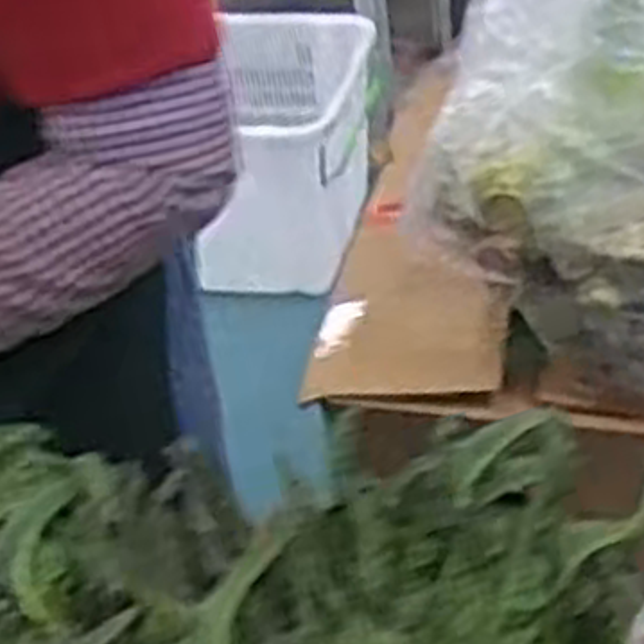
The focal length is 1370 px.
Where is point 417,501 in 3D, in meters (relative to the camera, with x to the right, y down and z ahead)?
(0.047, 0.087, 0.676)

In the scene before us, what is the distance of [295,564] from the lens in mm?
631

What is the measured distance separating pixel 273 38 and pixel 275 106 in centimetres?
12.7

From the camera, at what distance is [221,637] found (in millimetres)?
638

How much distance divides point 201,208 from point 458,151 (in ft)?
1.430

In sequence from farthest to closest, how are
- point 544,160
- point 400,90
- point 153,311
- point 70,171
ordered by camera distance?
1. point 400,90
2. point 544,160
3. point 153,311
4. point 70,171

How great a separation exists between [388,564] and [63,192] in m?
0.294

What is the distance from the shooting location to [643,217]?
114.3 centimetres

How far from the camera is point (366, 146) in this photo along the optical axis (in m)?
2.394

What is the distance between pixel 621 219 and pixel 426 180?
193 mm

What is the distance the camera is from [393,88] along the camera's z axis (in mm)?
2509

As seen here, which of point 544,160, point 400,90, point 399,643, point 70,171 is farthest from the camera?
point 400,90

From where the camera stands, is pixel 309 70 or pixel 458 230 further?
pixel 309 70

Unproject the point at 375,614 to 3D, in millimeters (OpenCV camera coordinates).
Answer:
(25, 132, 628)

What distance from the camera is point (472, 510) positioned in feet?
2.139

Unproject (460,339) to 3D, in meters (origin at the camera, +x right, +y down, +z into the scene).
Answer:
(0.136, 0.017, 1.348)

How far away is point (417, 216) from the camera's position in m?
1.271

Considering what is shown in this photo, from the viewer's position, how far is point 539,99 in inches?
43.47

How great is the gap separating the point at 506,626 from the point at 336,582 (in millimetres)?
79

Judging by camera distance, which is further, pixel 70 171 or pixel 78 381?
pixel 78 381

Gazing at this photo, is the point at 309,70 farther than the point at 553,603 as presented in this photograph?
Yes

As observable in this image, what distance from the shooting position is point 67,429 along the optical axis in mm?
1062

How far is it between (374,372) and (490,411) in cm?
13.4
